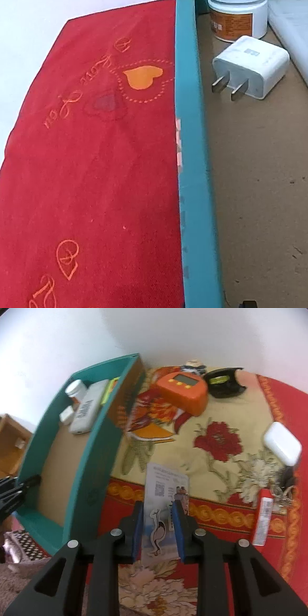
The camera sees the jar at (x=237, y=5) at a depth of 0.20 meters.
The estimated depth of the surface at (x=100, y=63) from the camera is 0.24 meters.
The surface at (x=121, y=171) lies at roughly 0.18 meters from the camera.
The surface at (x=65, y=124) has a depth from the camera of 0.21 meters.
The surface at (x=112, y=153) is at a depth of 0.19 meters.
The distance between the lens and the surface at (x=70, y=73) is 0.24 meters.
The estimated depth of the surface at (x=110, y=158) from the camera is 0.18 meters.
